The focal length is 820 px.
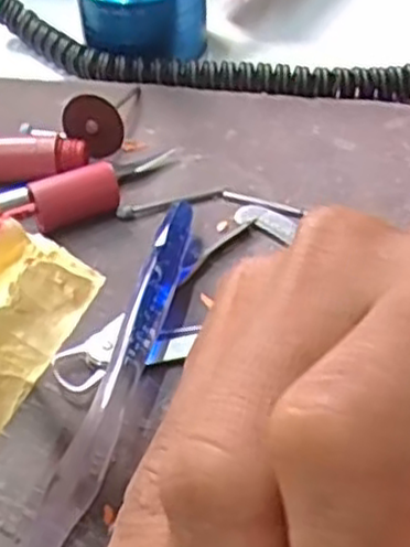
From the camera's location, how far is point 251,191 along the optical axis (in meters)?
0.299

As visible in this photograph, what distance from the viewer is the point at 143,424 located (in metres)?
0.228

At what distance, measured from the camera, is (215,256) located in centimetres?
27.4

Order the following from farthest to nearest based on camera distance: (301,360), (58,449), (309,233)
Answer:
(58,449) → (309,233) → (301,360)

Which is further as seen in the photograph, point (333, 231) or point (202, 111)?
point (202, 111)

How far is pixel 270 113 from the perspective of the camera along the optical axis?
335 millimetres

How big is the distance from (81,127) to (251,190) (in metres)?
0.070

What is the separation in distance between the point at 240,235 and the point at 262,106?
80 millimetres

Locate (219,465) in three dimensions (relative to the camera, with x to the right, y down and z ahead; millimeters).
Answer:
(2, 25, 108)

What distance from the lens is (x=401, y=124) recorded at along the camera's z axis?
32.6 cm

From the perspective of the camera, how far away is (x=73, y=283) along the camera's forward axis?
0.170 meters

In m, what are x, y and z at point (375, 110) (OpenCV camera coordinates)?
(0.068, -0.065, 0.332)

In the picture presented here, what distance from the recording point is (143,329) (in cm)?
23.6

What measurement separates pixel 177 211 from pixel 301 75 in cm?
9.9

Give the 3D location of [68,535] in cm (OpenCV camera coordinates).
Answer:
(-3.4, 6.5, 20.4)

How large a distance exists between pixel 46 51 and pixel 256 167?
0.422 ft

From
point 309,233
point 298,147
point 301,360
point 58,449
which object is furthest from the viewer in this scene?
point 298,147

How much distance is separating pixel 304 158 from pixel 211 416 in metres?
0.214

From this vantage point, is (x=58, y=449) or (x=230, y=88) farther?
(x=230, y=88)

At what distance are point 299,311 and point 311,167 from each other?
19.2 cm

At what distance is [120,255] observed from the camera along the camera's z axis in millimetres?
278

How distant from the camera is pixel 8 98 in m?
0.355

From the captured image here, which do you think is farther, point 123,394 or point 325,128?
point 325,128
